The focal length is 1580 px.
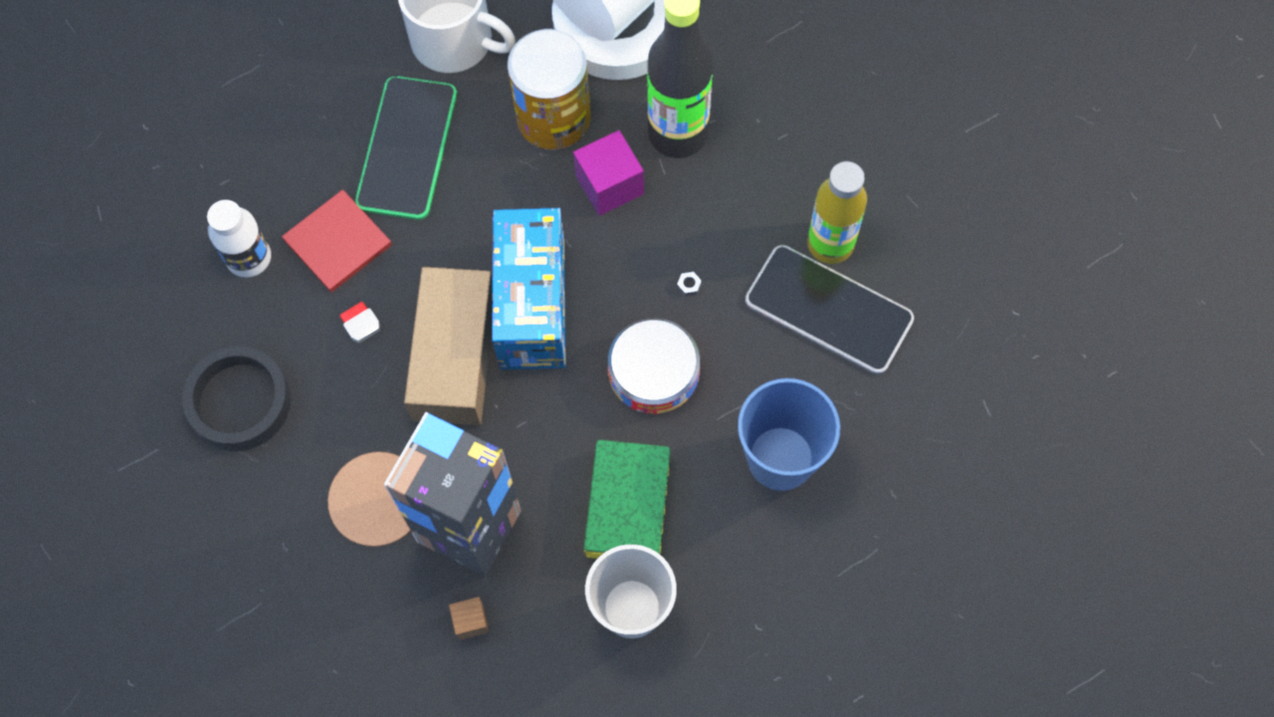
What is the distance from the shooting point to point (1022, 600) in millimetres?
1405

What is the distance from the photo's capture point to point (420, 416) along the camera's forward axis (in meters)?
1.456

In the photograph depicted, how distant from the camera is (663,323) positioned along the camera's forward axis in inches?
57.66

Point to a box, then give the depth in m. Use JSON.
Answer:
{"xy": [450, 346], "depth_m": 1.440}

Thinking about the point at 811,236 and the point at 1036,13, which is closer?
the point at 811,236

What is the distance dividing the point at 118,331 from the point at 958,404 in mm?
799

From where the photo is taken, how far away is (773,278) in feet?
4.949

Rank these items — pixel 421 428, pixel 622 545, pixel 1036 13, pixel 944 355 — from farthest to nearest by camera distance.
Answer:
pixel 1036 13, pixel 944 355, pixel 622 545, pixel 421 428

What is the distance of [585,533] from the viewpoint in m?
1.431

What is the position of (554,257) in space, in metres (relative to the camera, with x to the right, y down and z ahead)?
(-0.075, -0.093, 1.444)

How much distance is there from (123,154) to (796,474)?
749 millimetres

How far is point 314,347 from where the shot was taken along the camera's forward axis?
1.497 metres

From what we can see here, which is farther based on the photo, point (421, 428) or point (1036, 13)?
point (1036, 13)

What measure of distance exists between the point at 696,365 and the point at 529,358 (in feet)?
0.508

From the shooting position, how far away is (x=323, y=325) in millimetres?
1505

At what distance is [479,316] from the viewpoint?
145.0 cm

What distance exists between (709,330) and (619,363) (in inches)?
4.04

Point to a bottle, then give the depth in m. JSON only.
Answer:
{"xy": [679, 83], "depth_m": 1.432}

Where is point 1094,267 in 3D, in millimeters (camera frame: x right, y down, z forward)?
(440, -88, 1518)
